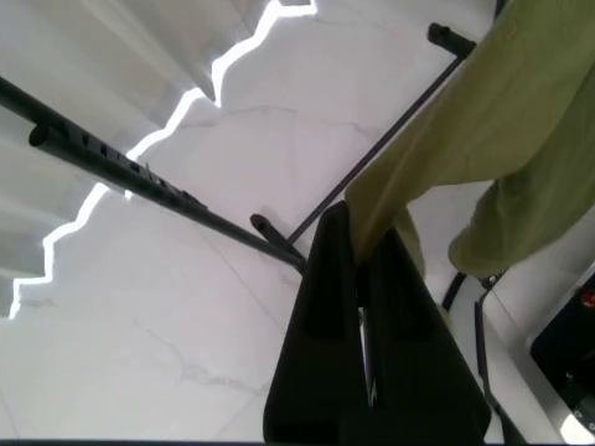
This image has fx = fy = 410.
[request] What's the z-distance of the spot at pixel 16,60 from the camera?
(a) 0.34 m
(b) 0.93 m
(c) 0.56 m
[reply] b
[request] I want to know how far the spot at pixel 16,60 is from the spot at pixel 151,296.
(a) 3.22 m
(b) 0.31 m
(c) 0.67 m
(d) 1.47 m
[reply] c
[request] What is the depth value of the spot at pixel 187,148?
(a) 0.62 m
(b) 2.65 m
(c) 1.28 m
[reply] c
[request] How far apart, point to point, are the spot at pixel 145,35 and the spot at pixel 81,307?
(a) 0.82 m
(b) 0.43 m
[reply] a
